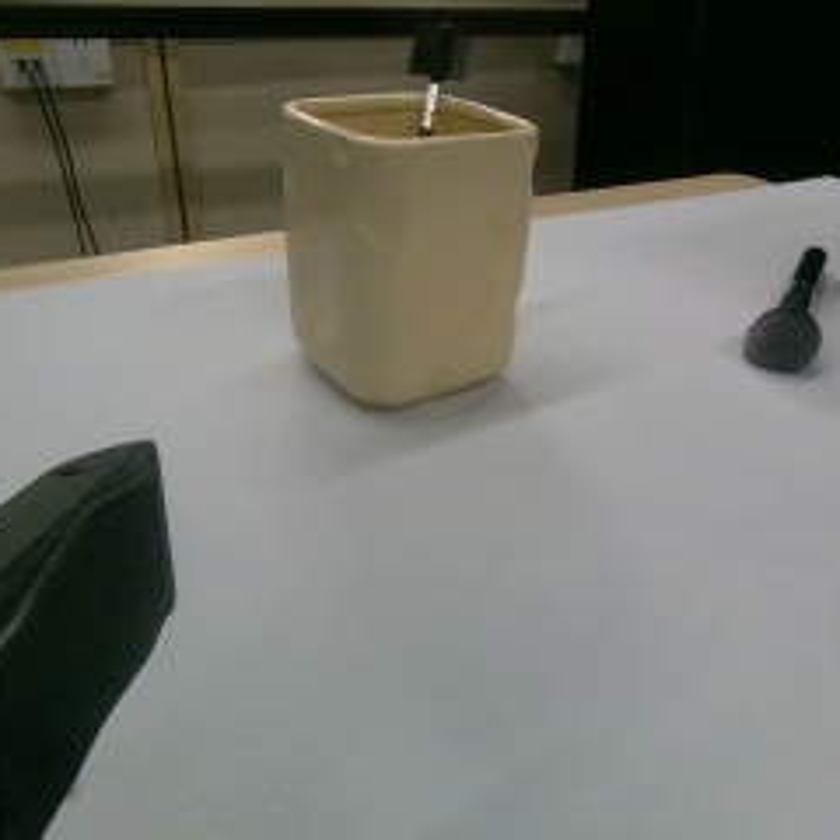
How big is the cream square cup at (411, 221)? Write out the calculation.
Actual size ≈ 13.5 cm
Edge pixels: (408, 93), (417, 401)
Size in the image = √((417 - 408)² + (401 - 93)²) = 308 px
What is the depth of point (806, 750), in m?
0.192
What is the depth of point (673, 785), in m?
0.182
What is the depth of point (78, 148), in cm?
131.8
